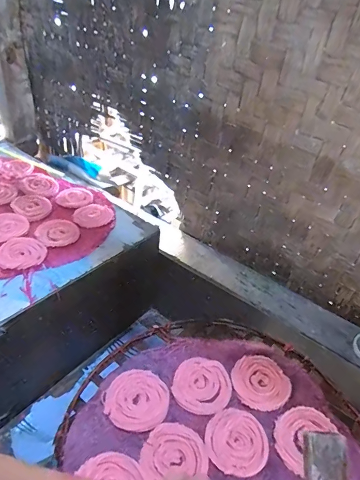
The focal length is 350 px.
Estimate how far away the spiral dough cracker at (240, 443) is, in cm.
43.3
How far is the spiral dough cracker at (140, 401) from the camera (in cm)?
45.8
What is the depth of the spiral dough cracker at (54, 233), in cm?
67.6
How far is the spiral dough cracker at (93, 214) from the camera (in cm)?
73.6
